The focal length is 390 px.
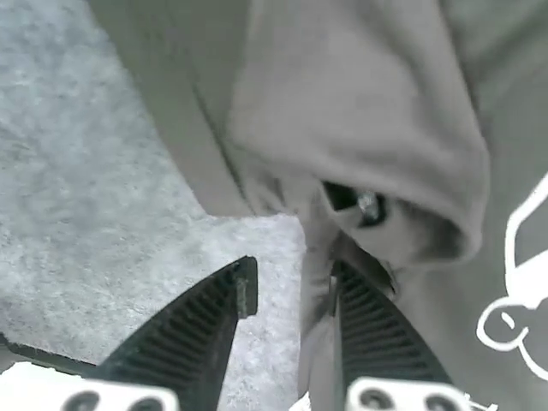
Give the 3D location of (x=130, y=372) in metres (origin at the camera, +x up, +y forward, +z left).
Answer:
(-0.034, 0.080, 0.031)

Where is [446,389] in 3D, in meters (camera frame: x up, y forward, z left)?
(-0.036, 0.076, -0.032)

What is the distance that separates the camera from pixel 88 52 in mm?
142

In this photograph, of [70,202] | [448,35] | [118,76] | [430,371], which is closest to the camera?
[430,371]

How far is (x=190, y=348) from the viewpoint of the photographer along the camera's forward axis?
9.1 cm

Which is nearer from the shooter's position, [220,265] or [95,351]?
[220,265]

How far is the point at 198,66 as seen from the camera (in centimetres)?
14.1

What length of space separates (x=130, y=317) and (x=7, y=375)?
0.094 meters

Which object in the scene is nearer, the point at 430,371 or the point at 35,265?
the point at 430,371

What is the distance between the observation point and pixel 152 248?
184mm

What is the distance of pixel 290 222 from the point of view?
17.2cm

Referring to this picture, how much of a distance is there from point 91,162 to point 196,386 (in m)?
0.118

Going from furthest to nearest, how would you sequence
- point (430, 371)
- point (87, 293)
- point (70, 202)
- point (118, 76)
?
point (87, 293) > point (70, 202) > point (118, 76) > point (430, 371)

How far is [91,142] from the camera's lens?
15.9cm

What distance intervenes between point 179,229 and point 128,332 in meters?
0.078

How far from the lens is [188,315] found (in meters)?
0.100

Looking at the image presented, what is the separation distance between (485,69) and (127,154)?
13.9 cm

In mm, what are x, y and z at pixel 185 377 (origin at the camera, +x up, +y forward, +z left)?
(-37, 83, 21)

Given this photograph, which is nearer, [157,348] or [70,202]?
[157,348]

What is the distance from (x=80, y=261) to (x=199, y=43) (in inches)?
4.81

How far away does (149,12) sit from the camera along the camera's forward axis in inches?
5.27

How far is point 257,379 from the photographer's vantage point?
0.226 metres
